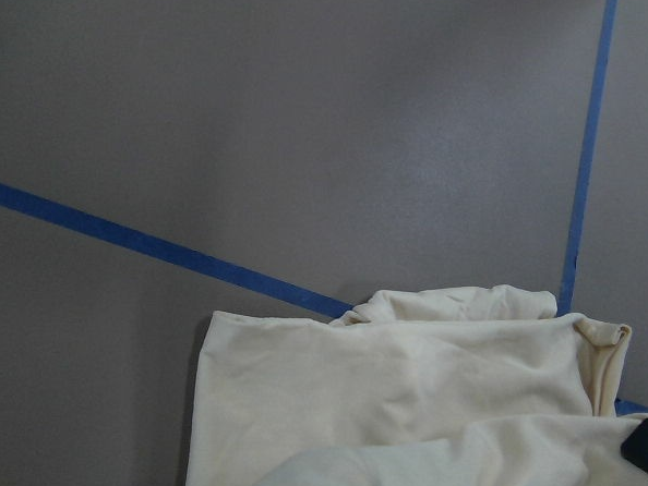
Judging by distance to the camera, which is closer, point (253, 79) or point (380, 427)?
point (380, 427)

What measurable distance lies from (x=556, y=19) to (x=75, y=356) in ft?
1.252

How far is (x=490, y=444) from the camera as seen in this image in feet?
0.838

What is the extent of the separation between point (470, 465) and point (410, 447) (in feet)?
0.120

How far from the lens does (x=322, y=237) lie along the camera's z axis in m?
0.286

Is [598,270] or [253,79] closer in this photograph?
[253,79]

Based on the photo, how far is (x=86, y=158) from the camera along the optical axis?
256mm

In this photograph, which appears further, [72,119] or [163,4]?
[163,4]

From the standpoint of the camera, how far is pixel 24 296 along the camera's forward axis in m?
0.237

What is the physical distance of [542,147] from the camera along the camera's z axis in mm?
344

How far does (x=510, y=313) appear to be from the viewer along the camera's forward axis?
299mm

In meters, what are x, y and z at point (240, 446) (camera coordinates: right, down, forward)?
(-0.041, 0.099, 0.246)

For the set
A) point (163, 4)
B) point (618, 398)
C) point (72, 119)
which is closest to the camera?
point (72, 119)

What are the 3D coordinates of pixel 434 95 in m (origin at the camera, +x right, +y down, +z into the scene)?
(0.071, -0.095, 0.325)

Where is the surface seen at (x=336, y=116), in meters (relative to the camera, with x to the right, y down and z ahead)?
(0.007, -0.075, 0.302)

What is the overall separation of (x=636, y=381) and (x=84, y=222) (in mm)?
353

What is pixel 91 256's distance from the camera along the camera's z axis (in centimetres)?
24.8

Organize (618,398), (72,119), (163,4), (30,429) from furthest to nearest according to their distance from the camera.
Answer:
(618,398), (163,4), (72,119), (30,429)

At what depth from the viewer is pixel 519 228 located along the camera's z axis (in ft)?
1.073

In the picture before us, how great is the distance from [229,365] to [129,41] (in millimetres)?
179

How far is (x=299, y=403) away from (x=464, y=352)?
97mm

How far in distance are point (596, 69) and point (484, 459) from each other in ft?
0.957

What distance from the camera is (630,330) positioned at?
1.019 ft
